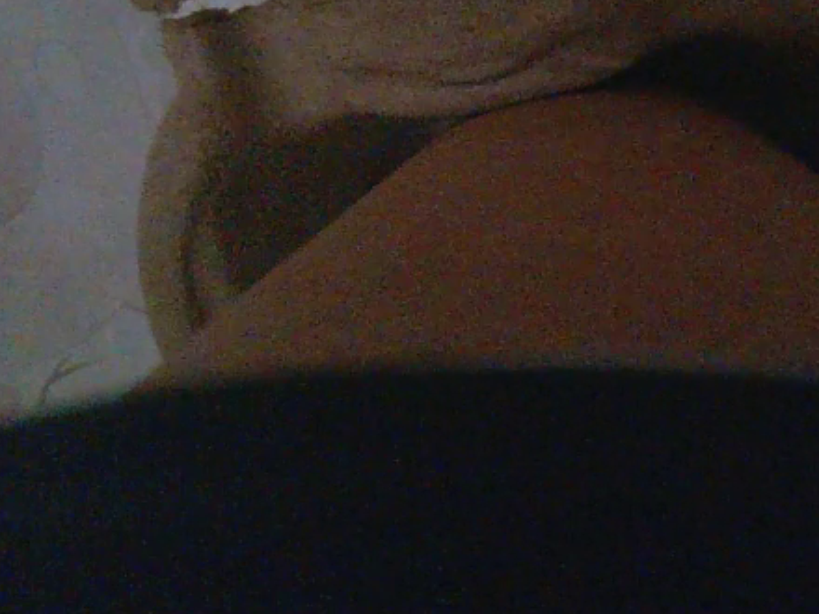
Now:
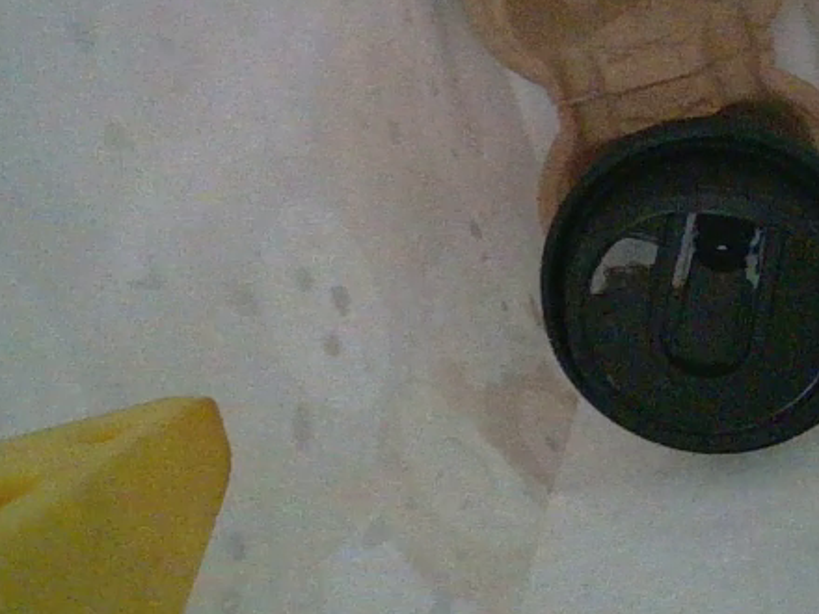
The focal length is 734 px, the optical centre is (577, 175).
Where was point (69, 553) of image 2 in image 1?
on the gripper
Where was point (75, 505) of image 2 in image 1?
on the gripper
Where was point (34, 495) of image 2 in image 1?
on the gripper
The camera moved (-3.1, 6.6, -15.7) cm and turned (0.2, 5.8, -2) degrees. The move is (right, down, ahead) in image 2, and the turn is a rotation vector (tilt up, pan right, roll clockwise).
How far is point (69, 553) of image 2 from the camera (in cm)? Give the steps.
Same point in image 1: it moves with the camera, so can't triangulate
Depth by eye ≈ 6.7 cm
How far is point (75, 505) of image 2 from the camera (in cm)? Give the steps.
Same point in image 1: it moves with the camera, so can't triangulate
Depth by eye ≈ 6.8 cm
